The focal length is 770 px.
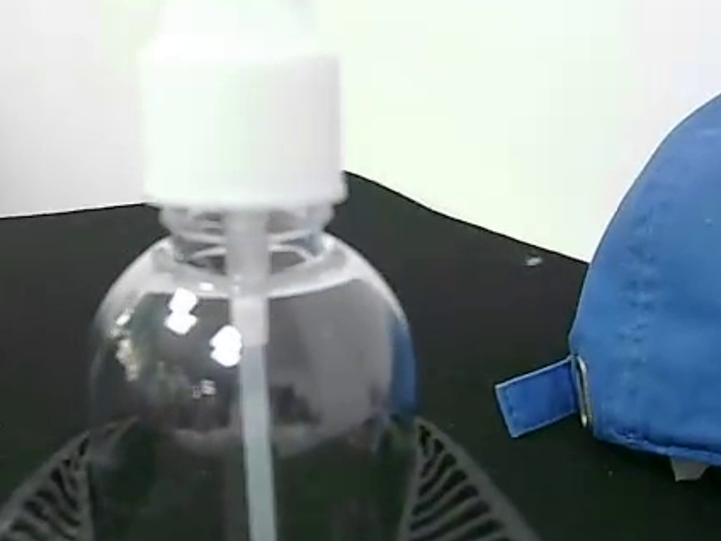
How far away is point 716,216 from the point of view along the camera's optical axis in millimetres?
239

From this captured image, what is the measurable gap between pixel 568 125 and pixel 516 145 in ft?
0.13

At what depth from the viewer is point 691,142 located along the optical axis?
264 millimetres

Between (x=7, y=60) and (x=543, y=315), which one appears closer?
(x=543, y=315)

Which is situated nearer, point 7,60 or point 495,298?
point 495,298

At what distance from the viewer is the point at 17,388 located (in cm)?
23.7

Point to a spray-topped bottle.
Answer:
(240, 325)

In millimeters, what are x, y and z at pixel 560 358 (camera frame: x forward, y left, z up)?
(328, -82, -36)

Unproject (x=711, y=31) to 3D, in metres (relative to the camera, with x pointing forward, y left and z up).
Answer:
(0.417, -0.176, 0.120)

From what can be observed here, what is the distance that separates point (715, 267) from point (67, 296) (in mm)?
236

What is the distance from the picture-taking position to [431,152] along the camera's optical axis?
1.850 feet

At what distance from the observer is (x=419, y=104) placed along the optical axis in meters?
0.56

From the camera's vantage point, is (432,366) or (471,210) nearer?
(432,366)

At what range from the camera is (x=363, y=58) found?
58.3 centimetres

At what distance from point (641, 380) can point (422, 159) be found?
34.7 cm

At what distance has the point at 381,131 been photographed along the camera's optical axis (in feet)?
1.94

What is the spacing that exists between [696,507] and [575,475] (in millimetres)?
33

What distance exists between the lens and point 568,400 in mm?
282
